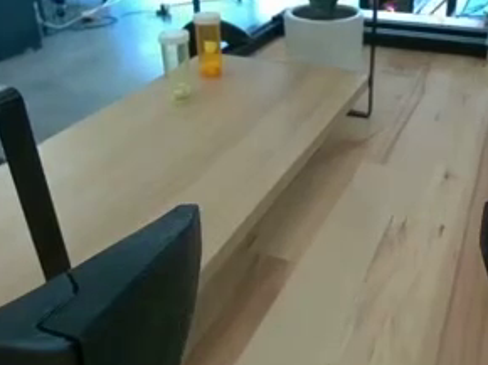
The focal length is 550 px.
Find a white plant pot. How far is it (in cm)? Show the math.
Position in the image: (323, 32)
Edges: (285, 37), (362, 37)
Size in pixels = 362 - 285 = 77 px
Physical size ≈ 9.1 cm
Depth = focal length · physical size / size in pixels = 550 · 9.1 / 77 = 65.0 cm
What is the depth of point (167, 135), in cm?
43.4
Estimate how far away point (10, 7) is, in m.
3.244
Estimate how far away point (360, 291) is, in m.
0.339
